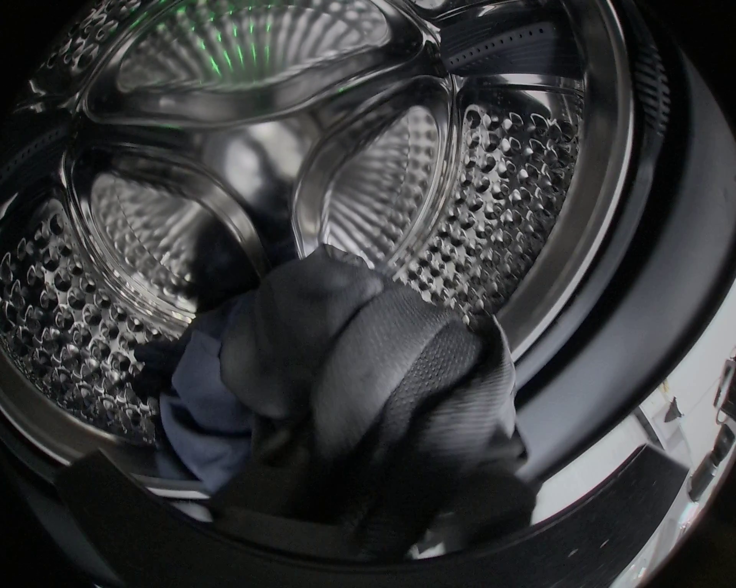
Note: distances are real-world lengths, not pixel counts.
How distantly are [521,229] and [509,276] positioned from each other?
0.055 m

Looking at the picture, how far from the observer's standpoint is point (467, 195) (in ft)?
0.775

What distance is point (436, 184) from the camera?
270 millimetres

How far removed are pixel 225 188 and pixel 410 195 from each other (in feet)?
0.819

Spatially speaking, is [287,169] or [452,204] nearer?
[287,169]

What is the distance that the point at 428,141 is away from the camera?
0.227 m

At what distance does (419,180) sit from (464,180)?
67mm

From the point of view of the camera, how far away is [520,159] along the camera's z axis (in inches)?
6.06

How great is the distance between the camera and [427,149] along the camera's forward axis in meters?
0.237

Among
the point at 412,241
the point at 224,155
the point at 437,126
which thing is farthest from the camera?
the point at 412,241

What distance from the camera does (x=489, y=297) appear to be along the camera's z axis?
0.713 feet

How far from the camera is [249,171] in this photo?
0.503 ft

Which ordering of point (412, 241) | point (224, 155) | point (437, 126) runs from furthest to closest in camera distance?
point (412, 241)
point (437, 126)
point (224, 155)

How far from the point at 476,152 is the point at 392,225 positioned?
0.167 m

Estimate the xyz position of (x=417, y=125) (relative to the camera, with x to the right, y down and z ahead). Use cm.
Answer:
(6.3, -21.8, 20.5)

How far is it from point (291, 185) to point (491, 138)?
233 mm

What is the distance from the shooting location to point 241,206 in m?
0.170

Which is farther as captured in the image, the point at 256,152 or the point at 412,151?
the point at 412,151

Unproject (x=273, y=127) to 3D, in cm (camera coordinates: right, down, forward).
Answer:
(-8.5, -14.9, 13.4)

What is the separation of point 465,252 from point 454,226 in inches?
1.77

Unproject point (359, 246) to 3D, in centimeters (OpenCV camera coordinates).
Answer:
(-1.3, -7.4, 30.6)

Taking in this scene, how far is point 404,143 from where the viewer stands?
0.720 ft

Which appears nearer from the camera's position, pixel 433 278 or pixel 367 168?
pixel 367 168
